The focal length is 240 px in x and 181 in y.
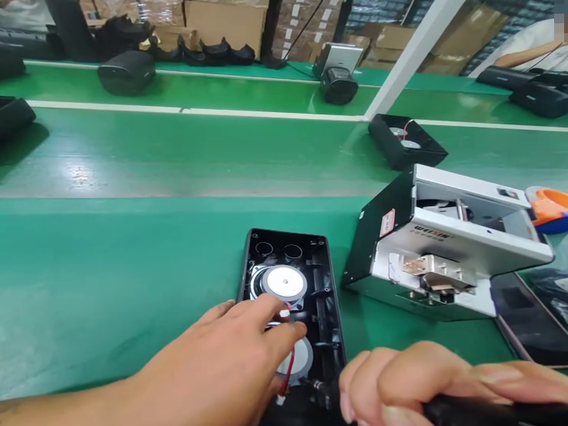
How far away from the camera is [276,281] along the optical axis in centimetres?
26.9

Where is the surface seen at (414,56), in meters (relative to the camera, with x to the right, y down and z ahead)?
(0.306, -0.492, 0.598)

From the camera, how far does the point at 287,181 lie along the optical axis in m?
0.471

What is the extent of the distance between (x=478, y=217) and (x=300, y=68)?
119.0 centimetres

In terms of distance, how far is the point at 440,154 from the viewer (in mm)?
544

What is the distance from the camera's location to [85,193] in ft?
1.156

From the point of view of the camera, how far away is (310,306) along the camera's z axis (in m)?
0.288

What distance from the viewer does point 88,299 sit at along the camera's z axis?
257 mm

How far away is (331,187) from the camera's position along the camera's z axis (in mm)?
476

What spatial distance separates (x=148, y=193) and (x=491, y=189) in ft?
1.515

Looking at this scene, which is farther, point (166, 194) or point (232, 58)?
point (232, 58)

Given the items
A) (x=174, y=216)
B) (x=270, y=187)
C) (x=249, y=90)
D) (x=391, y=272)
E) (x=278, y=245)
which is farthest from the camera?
(x=249, y=90)

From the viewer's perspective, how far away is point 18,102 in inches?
15.83

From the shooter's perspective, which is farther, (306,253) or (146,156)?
(146,156)

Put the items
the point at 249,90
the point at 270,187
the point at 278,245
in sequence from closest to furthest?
the point at 278,245, the point at 270,187, the point at 249,90

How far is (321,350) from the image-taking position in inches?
10.15

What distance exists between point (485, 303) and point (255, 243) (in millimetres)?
246

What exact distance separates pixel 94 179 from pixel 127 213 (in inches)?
5.49

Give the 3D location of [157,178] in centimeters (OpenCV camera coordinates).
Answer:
(-23.1, -8.3, 41.4)

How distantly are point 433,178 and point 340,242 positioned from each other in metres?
0.162

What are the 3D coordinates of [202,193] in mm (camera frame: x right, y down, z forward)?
(-137, -43, 393)

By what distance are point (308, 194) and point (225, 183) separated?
0.503 ft
